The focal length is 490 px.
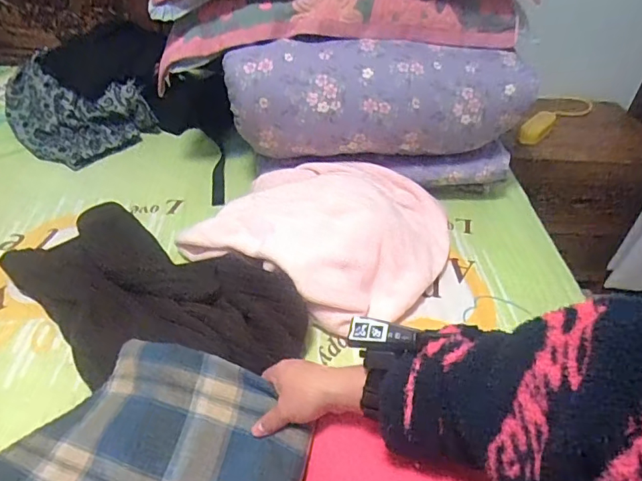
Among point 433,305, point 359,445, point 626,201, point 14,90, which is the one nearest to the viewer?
point 359,445

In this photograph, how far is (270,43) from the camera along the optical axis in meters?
0.818

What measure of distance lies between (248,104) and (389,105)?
238mm

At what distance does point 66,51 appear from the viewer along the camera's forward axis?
1.249 metres

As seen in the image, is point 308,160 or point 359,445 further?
point 308,160

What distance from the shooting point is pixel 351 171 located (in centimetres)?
89.6

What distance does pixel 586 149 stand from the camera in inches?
47.50

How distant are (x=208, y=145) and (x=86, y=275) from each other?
43.0cm

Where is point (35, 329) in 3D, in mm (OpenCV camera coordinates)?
(-406, 127, 702)

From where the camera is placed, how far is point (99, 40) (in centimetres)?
123.3

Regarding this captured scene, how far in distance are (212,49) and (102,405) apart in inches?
23.10

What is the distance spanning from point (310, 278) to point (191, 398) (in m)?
0.240

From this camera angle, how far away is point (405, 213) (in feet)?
2.857

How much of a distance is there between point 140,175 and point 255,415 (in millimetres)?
602

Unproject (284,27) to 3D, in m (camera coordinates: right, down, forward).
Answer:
(-0.062, -0.359, 0.833)

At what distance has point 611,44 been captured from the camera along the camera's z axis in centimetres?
117.1

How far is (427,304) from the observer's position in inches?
30.85

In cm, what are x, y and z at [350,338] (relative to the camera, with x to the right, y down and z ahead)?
(2.9, 9.4, 47.4)

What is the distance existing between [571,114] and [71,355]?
4.318 ft

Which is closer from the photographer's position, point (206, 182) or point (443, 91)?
point (443, 91)

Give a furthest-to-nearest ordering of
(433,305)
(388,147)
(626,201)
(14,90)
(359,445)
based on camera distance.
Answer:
(626,201)
(14,90)
(388,147)
(433,305)
(359,445)

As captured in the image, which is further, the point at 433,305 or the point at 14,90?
the point at 14,90

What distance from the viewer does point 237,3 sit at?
0.812 m
